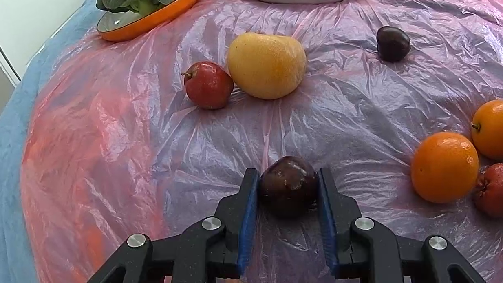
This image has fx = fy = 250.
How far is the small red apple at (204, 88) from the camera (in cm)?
16.7
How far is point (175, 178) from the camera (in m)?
0.125
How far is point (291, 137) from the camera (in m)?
0.142
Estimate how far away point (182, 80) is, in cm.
17.8
